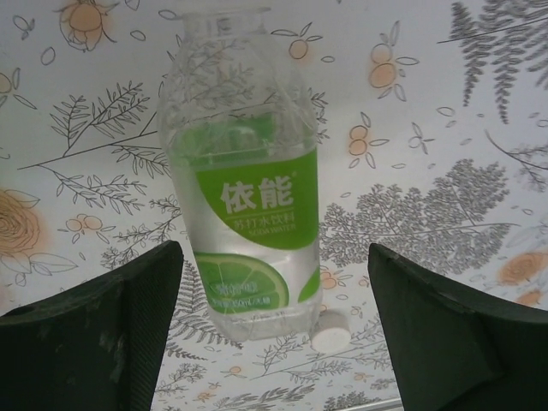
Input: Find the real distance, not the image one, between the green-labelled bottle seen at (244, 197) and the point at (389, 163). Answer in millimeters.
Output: 100 millimetres.
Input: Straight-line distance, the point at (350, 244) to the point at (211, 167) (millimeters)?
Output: 124 millimetres.
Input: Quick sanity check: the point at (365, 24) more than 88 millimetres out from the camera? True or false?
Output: True.
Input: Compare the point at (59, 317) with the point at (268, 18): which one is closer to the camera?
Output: The point at (59, 317).
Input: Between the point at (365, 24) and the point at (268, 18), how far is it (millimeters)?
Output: 43 millimetres.
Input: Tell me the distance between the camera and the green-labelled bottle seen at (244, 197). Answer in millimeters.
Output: 122 millimetres.
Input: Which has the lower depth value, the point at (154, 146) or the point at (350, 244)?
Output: The point at (154, 146).
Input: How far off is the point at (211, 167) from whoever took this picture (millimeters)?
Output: 116 millimetres.
